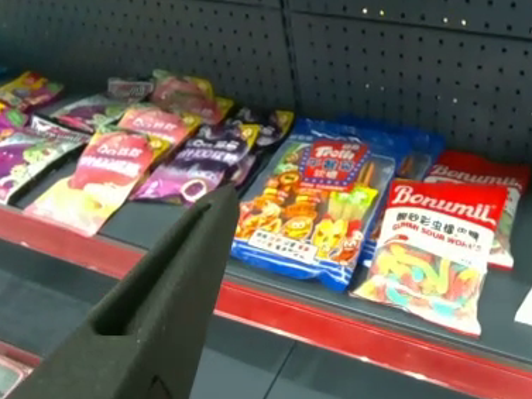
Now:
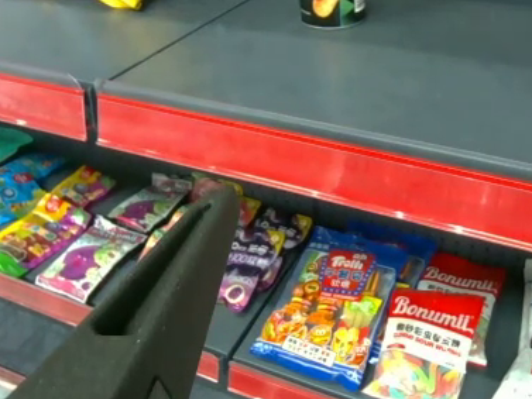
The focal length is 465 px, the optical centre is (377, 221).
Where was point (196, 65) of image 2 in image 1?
out of view
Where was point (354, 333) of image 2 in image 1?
[342, 225]
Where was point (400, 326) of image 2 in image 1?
[401, 216]
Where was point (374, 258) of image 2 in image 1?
[369, 148]
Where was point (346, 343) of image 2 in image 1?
[331, 236]
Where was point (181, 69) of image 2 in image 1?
out of view
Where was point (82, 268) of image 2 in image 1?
[7, 165]
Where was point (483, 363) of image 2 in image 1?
[508, 264]
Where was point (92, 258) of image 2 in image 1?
[20, 155]
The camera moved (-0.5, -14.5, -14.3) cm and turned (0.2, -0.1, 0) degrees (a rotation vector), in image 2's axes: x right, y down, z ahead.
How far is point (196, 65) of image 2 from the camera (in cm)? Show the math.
Same point in image 1: out of view, so can't triangulate
Depth by eye ~ 37.5 cm
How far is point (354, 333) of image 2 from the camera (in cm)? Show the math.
Same point in image 1: (342, 225)
Lens distortion: small
Without the rotation = (342, 225) rotated by (-0.2, 0.1, 0) degrees = (343, 227)
Shift in y = 227 - 333 = -106 px
Pixels from centre = 227 - 221 = 6 px
Depth = (focal length * move down - pixels from centre * move ahead) / shift = (465 * (-14.5) - 6 * (-14.3)) / (-106) = (-6742.5 - (-85.8)) / (-106) = -6656.7 / (-106) = 62.8 cm
